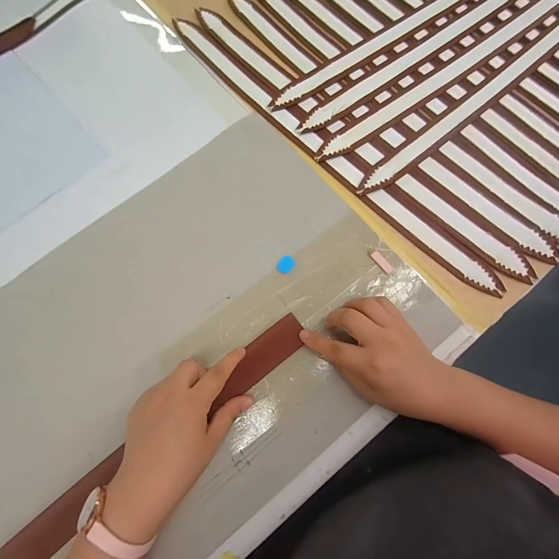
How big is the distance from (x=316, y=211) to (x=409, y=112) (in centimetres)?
19.0

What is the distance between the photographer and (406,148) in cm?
37.8

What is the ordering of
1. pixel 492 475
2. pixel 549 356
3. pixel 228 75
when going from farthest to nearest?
pixel 549 356, pixel 228 75, pixel 492 475

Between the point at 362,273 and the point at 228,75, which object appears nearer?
the point at 362,273

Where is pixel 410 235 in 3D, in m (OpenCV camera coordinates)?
(0.152, -0.051, 0.350)

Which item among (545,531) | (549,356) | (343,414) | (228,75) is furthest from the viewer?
(549,356)

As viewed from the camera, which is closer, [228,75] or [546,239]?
[546,239]

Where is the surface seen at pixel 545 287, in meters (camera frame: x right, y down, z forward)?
(1.282, 0.043, 1.462)

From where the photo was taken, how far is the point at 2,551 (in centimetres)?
26.4

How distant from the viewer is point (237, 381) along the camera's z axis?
0.993 feet

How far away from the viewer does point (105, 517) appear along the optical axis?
8.55 inches

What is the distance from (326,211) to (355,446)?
0.842ft

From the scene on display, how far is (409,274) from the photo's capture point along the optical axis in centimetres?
33.7

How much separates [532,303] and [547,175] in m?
1.494

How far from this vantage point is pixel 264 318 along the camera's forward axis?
12.88 inches

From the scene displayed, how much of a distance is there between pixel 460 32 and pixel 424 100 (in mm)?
132

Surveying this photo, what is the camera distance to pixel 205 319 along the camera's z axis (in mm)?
325

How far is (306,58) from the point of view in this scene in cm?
42.2

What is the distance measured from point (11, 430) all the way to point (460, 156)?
616mm

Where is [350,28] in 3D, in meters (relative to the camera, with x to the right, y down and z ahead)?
(0.102, -0.363, 0.438)

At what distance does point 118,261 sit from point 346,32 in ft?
1.466

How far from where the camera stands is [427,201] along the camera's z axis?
36.0 centimetres

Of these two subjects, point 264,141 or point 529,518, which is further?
point 264,141
